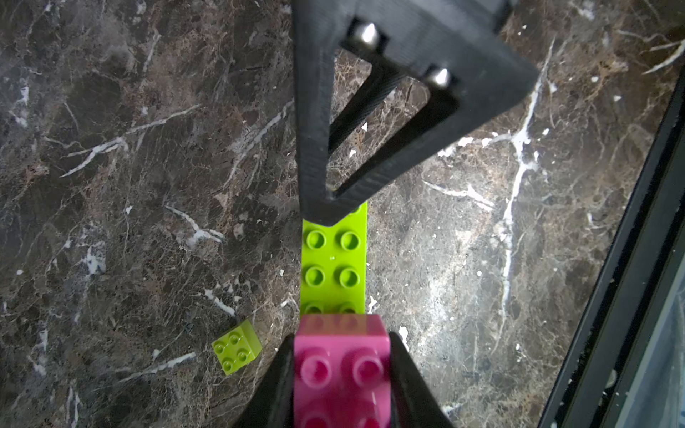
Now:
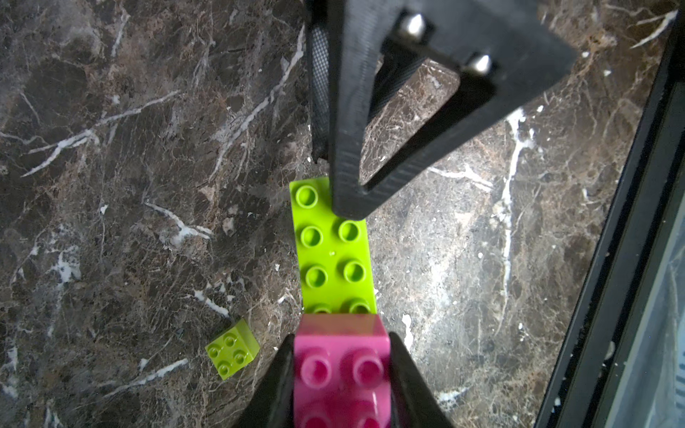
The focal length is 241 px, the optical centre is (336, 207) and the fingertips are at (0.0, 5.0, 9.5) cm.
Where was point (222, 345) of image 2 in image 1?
[227, 342]
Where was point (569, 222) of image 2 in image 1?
[572, 245]
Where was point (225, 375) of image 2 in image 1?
[228, 371]
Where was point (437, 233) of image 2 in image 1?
[437, 249]
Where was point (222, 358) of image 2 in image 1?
[226, 355]
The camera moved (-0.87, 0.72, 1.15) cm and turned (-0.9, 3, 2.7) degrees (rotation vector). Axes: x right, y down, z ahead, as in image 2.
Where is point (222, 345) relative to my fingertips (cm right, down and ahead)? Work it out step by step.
Match in image 1: (227, 342)
Lens distortion: small
Without the rotation = (227, 342) rotated by (0.9, -3, -2.7) degrees = (219, 346)
Shift in x = 219 - 222 = -3 px, too small to triangulate
Depth by eye ≈ 20.7 cm
Right of the camera ≈ -9.8 cm
Down from the camera ≈ 11.1 cm
Offset = (right, down, depth) - fingertips = (-9.8, 11.1, 20.7) - (0.0, 5.0, 9.5) = (-9.8, 6.1, 11.2) cm
Between the fingers? no
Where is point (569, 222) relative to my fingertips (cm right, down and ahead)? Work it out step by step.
Match in image 1: (572, 245)
Lens distortion: small
Without the rotation = (572, 245) rotated by (0.9, -3, -2.7) degrees = (549, 229)
Shift in x = 549 - 569 = -20 px
Pixels from centre = 549 - 336 = 213 px
Depth = (focal length × move right - pixels from centre × move ahead) / shift = (241 × (-0.87) - 213 × 1.15) / (-20) = (-209.67 - 244.95) / (-20) = -454.62 / (-20) = 22.7 cm
Right of the camera ≈ 22.1 cm
Down from the camera ≈ 1.3 cm
Offset = (right, down, depth) - fingertips = (22.1, 1.3, 22.7) - (0.0, 5.0, 9.5) = (22.1, -3.7, 13.2) cm
Between the fingers? no
